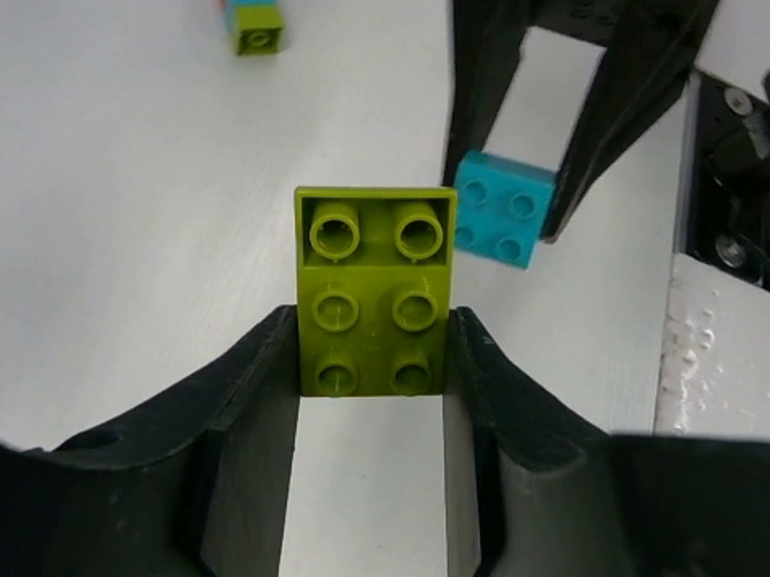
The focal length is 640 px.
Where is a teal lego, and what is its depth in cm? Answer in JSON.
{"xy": [504, 193], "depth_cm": 20.7}
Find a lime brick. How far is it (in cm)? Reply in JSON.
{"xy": [375, 245], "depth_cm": 13.1}
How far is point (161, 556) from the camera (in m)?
0.061
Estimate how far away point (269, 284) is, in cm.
39.9
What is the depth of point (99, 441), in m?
0.073
